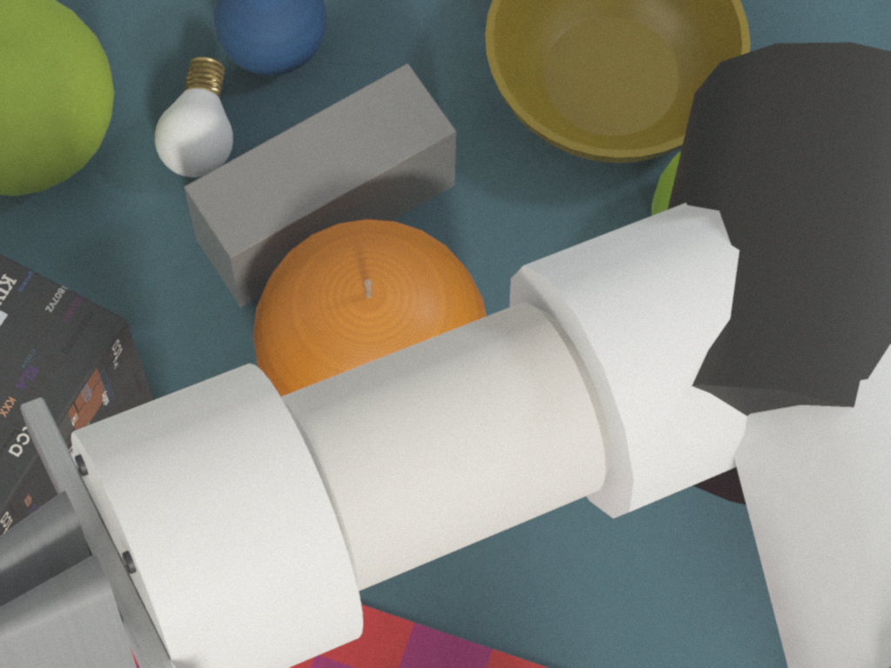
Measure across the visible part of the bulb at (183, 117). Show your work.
True span ≈ 2.4 cm
Opposite edges: (161, 117), (226, 117)
Span in the image = 226 - 161 = 65 px
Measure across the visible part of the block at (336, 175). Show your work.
True span ≈ 10.1 cm
Opposite edges: (205, 251), (444, 115)
Span in the image = sqrt((444 - 205)^2 + (251 - 115)^2) = 275 px
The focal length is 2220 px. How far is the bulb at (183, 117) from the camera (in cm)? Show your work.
Distance from the camera = focal length * true span / span in the image = 2220 * 2.4 / 65 = 82.0 cm
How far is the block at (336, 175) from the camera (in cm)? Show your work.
Distance from the camera = focal length * true span / span in the image = 2220 * 10.1 / 275 = 81.5 cm
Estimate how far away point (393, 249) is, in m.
0.752
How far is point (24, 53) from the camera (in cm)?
78.3
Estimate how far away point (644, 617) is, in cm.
77.9
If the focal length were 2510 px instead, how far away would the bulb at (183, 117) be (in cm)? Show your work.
Distance from the camera = focal length * true span / span in the image = 2510 * 2.4 / 65 = 92.7 cm
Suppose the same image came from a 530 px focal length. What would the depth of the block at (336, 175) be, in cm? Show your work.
Distance from the camera = focal length * true span / span in the image = 530 * 10.1 / 275 = 19.5 cm
